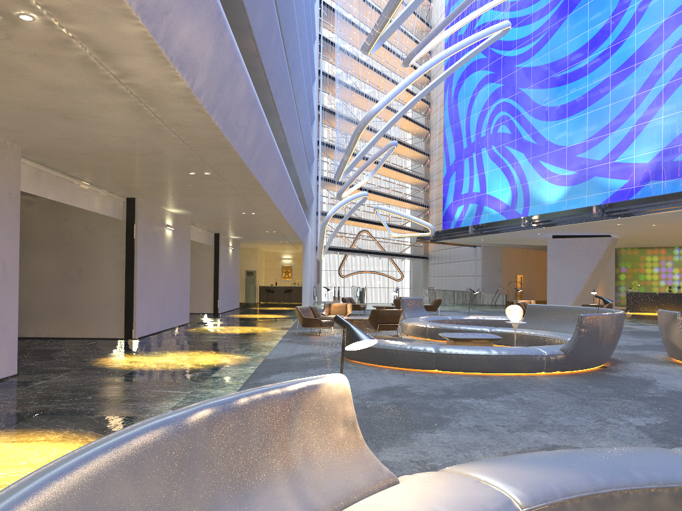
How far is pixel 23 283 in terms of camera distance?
14270 mm

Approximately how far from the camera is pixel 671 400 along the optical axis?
754cm

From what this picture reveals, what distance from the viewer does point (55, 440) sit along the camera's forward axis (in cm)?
540

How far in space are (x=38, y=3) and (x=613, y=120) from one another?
2604cm

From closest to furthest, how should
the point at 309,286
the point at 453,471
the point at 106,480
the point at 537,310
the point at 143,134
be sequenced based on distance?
the point at 106,480
the point at 453,471
the point at 143,134
the point at 537,310
the point at 309,286

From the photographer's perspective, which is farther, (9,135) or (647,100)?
(647,100)

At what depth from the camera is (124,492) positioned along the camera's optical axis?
1.78 meters

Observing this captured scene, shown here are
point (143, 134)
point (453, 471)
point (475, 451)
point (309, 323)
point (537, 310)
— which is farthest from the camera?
point (309, 323)

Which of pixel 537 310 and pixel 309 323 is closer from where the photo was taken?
pixel 537 310

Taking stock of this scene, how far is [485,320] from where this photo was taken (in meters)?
18.3

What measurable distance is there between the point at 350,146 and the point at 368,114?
1914 mm

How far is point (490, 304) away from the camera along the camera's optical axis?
4170cm

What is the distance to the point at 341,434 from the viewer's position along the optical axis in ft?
9.99

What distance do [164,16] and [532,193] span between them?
28624mm

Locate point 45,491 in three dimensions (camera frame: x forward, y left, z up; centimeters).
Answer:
(144, 72, -53)

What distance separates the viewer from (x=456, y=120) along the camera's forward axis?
3875cm

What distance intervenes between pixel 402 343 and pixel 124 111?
5684 mm

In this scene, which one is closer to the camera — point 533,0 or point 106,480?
point 106,480

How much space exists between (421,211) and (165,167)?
53.4 meters

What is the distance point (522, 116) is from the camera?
31906 millimetres

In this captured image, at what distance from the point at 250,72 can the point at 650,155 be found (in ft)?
56.3

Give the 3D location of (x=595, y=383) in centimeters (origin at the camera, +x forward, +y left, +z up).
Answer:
(878, -378, -161)

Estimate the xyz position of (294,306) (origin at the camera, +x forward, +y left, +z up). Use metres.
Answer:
(33.23, 2.64, -1.73)
